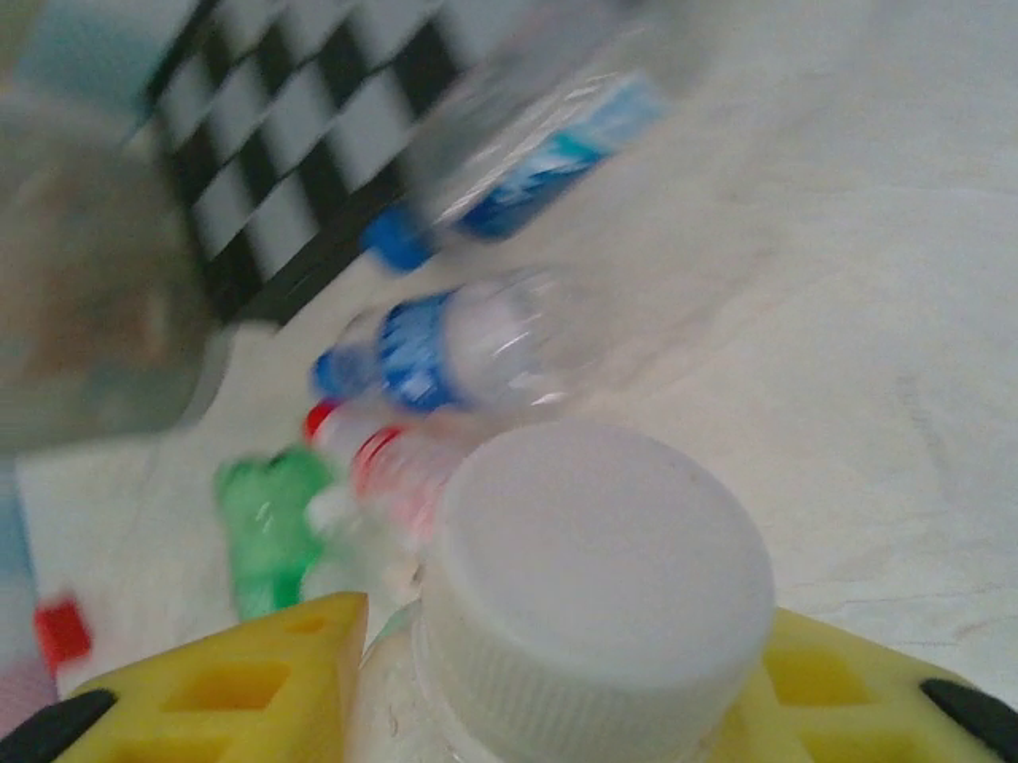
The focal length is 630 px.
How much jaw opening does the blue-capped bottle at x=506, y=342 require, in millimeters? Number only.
50
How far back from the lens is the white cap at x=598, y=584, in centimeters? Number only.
5.8
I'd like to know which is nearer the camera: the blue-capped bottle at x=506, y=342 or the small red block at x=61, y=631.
blue-capped bottle
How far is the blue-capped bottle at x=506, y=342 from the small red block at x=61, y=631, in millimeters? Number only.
594
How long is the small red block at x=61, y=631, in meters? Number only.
0.058
